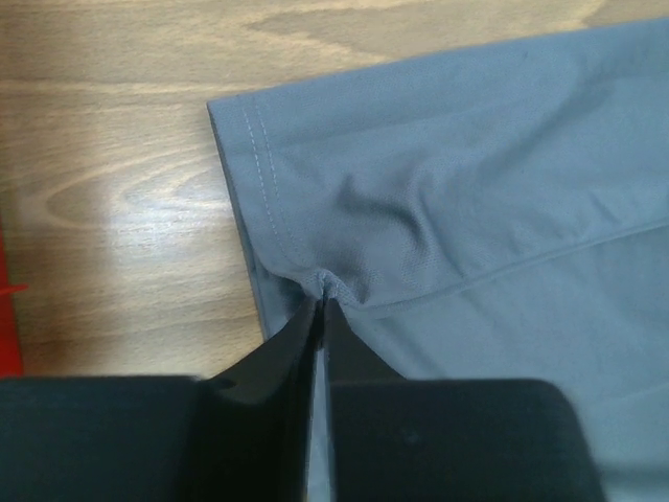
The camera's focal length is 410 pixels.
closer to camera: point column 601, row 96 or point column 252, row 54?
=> Point column 252, row 54
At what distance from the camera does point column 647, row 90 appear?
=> 0.240 m
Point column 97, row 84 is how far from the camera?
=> 0.189 m
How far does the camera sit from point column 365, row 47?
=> 0.211 m
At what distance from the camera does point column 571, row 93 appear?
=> 0.228 m
